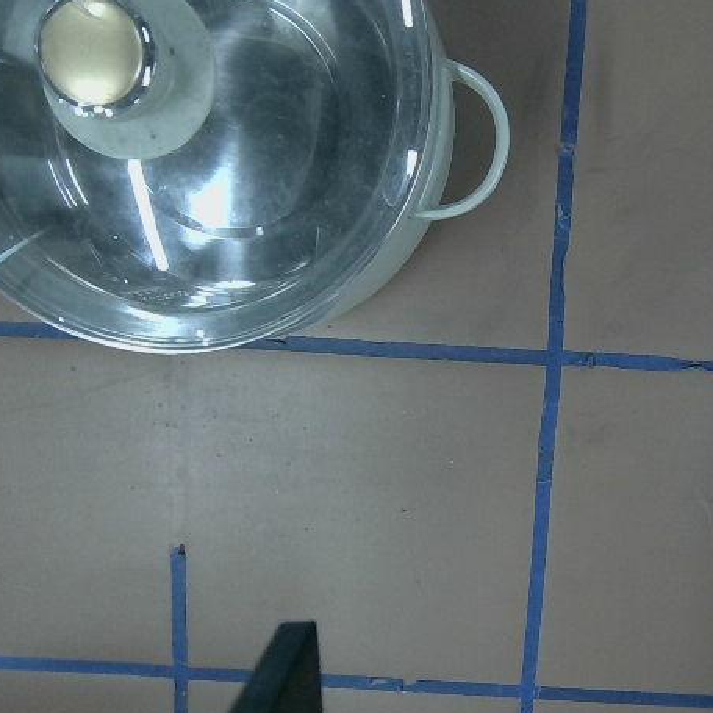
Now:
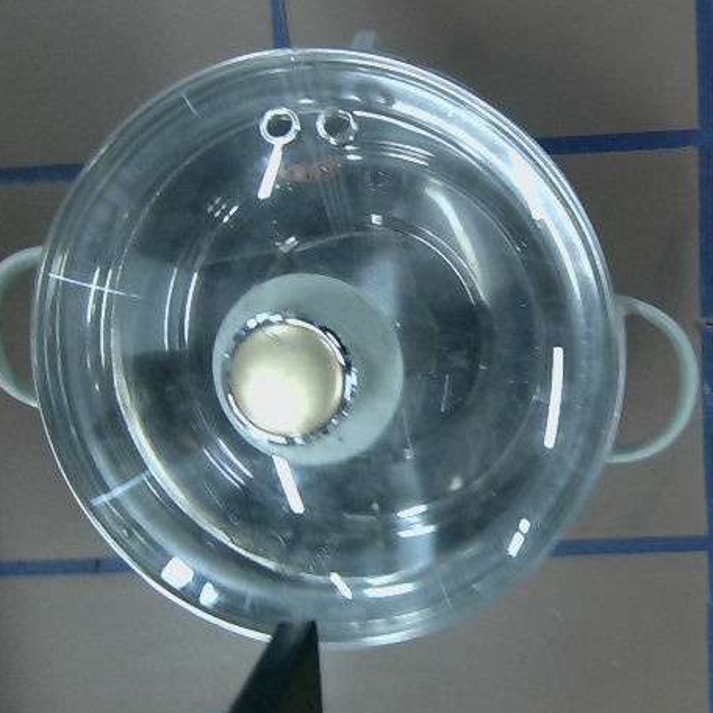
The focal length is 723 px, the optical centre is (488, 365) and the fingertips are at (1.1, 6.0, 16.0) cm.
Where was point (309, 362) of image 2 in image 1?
[114, 36]
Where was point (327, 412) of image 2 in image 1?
[127, 88]
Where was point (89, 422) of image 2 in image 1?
out of view
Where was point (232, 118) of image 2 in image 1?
out of view
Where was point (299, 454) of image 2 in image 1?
[112, 143]
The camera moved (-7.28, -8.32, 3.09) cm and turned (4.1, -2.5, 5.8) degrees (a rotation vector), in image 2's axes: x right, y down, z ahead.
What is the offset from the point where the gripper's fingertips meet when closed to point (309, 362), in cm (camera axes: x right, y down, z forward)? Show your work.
Match in image 1: (114, 36)
Lens distortion: small
Without the rotation = (114, 36) rotated by (-4.1, 2.5, -5.8) degrees = (135, 138)
Disparity in y = 138 − 362 = -224 px
Pixels from centre = 138 − 365 = -227 px
Depth = (focal length × move down − pixels from centre × move ahead) / disparity = (723 × (-8.32) − (-227) × 3.09) / (-224) = (-6015.36 − (-701.43)) / (-224) = -5313.93 / (-224) = 23.7 cm
Right of the camera = (x − centre x) × depth / focal length = (309 − 488) × 23.7 / 723 = -5.9 cm
Down from the camera = (y − centre y) × depth / focal length = (362 − 365) × 23.7 / 723 = -0.1 cm
From the fingertips = (right, down, depth) − fingertips = (-5.9, -0.1, 23.7) − (1.1, 6.0, 16.0) = (-7.0, -6.1, 7.7) cm
Between the fingers? no
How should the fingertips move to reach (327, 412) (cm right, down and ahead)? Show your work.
Match in image 1: (127, 88)
Lens distortion: small
Without the rotation = (127, 88) rotated by (-4.1, 2.5, -5.8) degrees = (151, 185)
Disparity in y = 185 − 412 = -227 px
Pixels from centre = 185 − 365 = -180 px
Depth = (focal length × move down − pixels from centre × move ahead) / disparity = (723 × (-8.32) − (-180) × 3.09) / (-227) = (-6015.36 − (-556.2)) / (-227) = -5459.16 / (-227) = 24.0 cm
Right of the camera = (x − centre x) × depth / focal length = (327 − 488) × 24.0 / 723 = -5.3 cm
Down from the camera = (y − centre y) × depth / focal length = (412 − 365) × 24.0 / 723 = 1.6 cm
From the fingertips = (right, down, depth) − fingertips = (-5.3, 1.6, 24.0) − (1.1, 6.0, 16.0) = (-6.4, -4.4, 8.0) cm
Between the fingers? no
